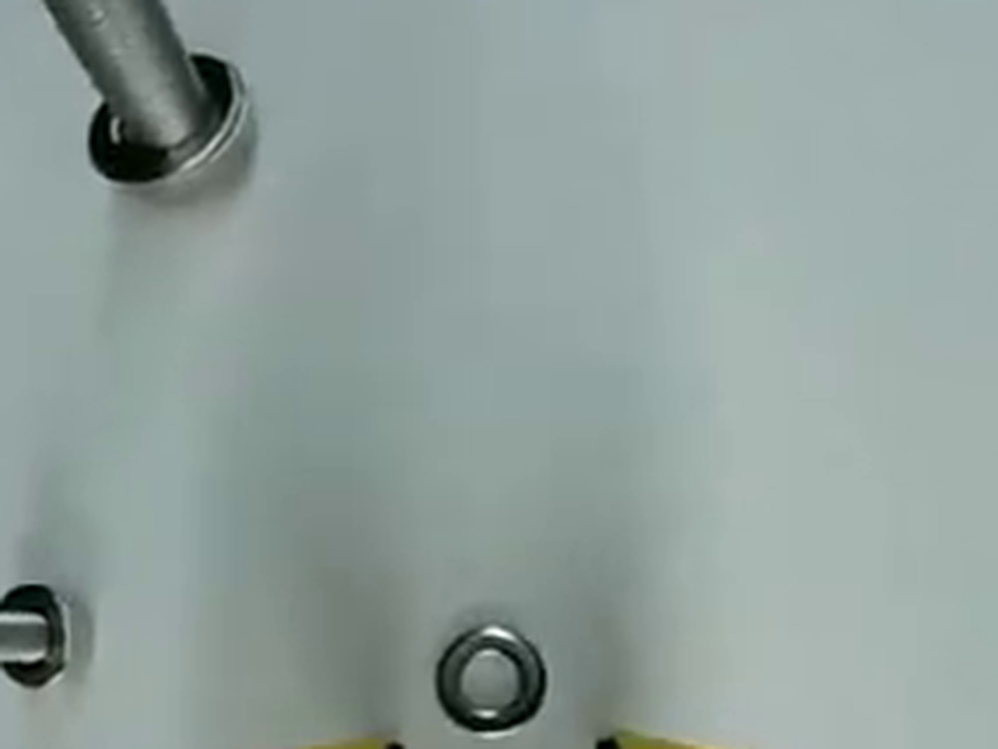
Is the small round silver washer @ (470, 659)'s width under 3.8 centimetres? (Y/N) Y
